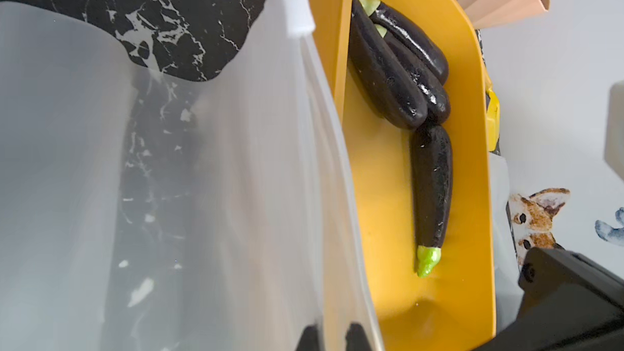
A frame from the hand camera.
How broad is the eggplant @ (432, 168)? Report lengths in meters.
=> Roughly 0.039m
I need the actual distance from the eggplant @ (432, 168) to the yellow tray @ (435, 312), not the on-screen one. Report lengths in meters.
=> Roughly 0.141m
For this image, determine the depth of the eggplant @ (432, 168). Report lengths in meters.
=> Roughly 0.367m
